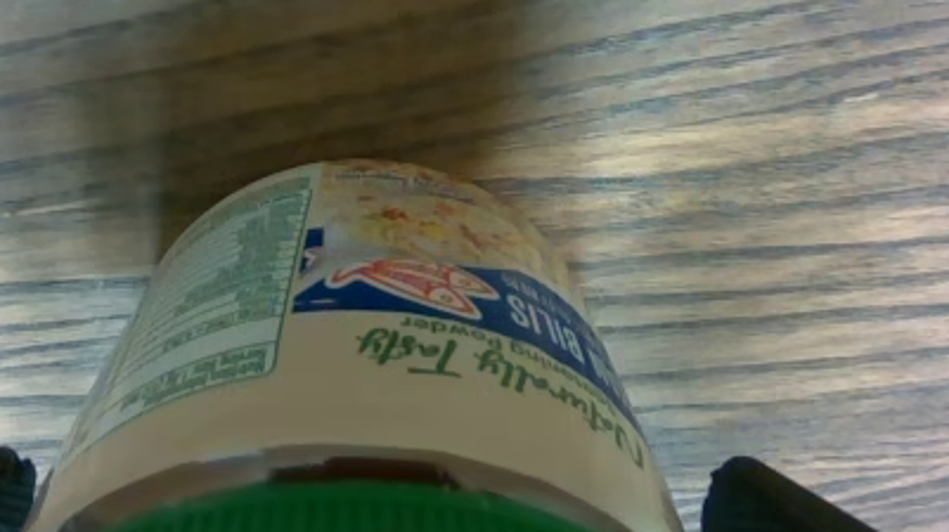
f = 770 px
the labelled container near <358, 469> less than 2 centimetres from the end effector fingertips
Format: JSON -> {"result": false}
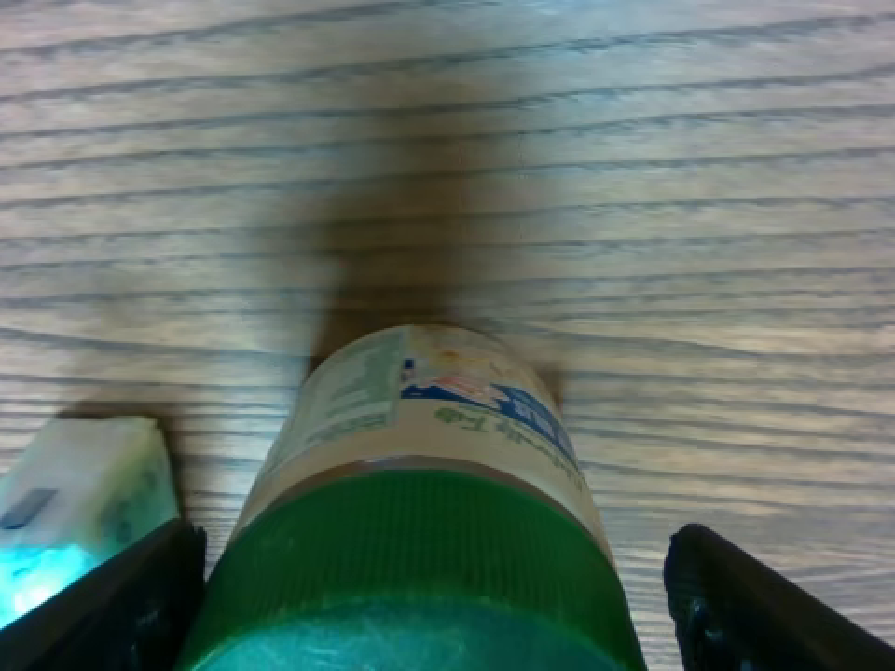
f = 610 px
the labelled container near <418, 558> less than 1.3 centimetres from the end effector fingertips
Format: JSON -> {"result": false}
